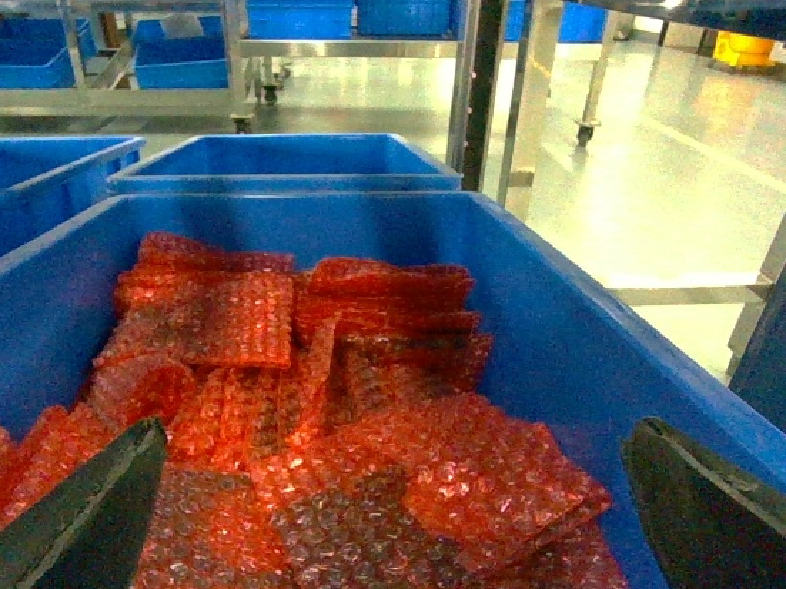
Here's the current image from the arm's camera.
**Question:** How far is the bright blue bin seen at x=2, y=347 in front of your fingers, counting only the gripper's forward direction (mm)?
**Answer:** Something like 190 millimetres.

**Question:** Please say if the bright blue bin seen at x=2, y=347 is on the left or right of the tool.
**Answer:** Looks like left.

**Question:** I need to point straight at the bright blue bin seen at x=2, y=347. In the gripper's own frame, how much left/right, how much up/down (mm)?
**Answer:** Go 205 millimetres left and 113 millimetres down.

